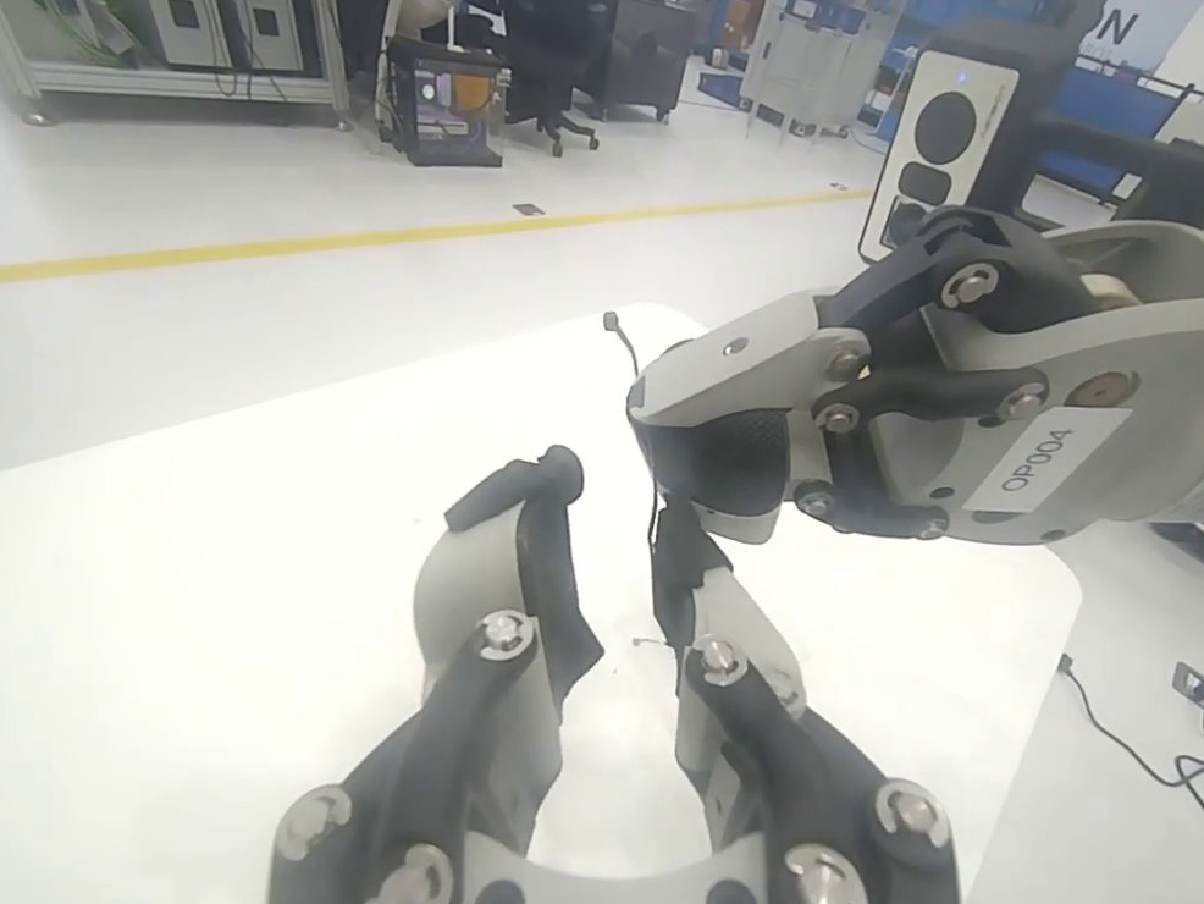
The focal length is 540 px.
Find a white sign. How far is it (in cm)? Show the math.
Location: (1149, 14)
Opposite edges: (1108, 1), (1174, 42)
Apparent span = √((1174 − 1108)² + (42 − 1)²) = 78 px
Actual span ≈ 61.2 cm
Depth = focal length × actual span ÷ apparent span = 540 × 61.2 ÷ 78 = 423.7 cm
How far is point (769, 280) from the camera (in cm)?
264.4
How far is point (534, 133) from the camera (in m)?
3.294
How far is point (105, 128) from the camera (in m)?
2.172
